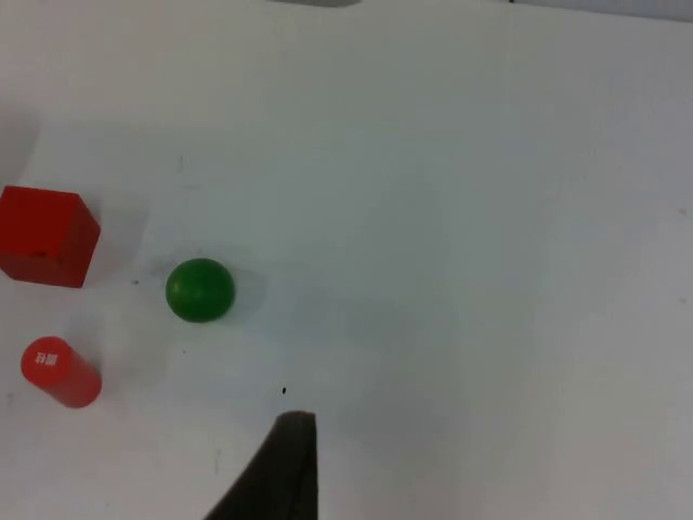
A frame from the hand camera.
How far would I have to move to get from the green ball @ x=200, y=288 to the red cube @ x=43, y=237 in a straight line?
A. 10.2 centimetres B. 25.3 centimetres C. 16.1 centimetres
A
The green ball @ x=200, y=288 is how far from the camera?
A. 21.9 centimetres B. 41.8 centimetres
B
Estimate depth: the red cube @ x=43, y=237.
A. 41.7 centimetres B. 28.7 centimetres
A
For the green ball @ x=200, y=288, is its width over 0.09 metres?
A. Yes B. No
B
